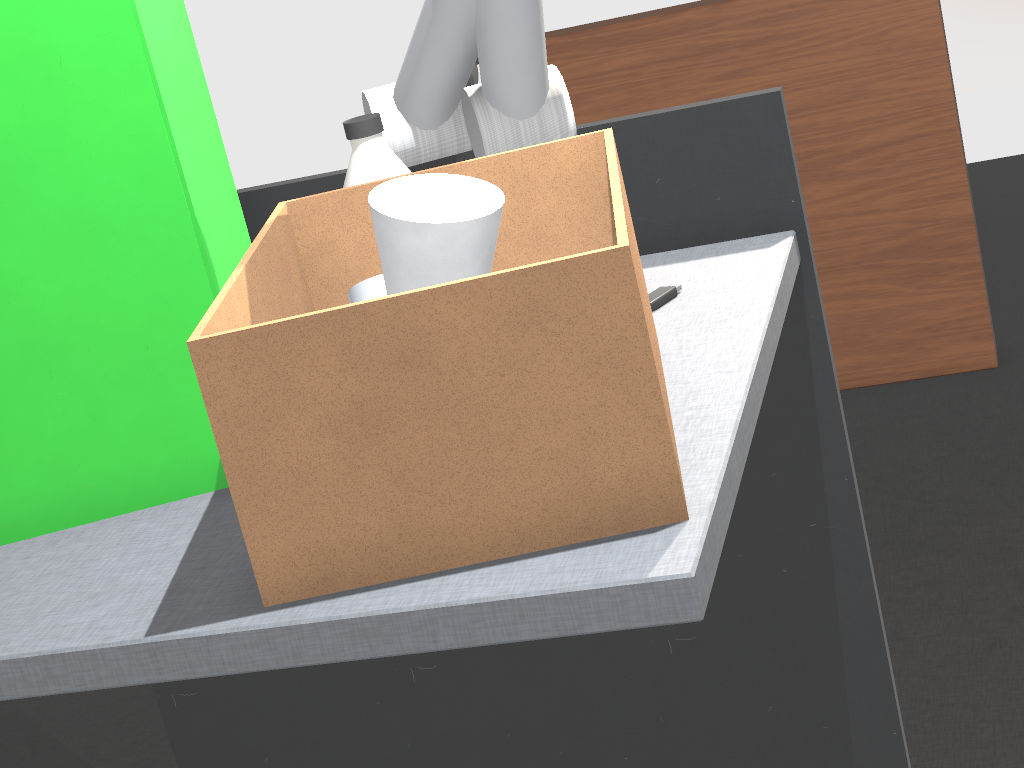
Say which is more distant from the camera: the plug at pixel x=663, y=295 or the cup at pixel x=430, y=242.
The plug.
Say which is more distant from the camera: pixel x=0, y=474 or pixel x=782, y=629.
Pixel x=782, y=629.
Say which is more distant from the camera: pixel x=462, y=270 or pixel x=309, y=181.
Pixel x=309, y=181.
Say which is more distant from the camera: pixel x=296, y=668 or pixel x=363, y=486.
Pixel x=296, y=668.
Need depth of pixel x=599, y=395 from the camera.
Around 1.10 m.
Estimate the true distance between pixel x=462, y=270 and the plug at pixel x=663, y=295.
Around 0.35 m.
